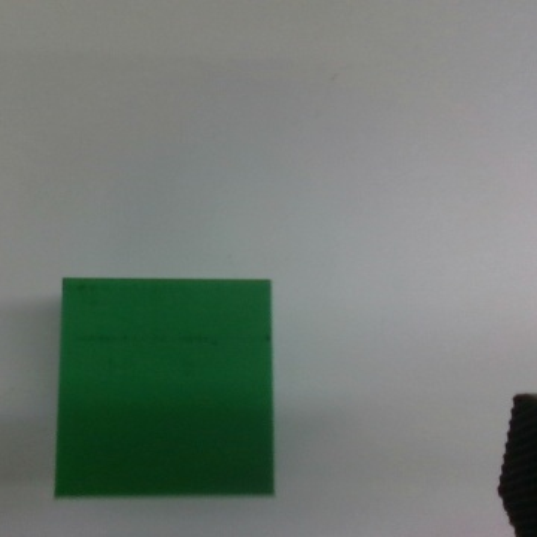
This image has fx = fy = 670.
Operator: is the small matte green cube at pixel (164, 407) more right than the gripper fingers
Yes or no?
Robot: no
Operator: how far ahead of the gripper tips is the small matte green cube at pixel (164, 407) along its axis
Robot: 0.9in
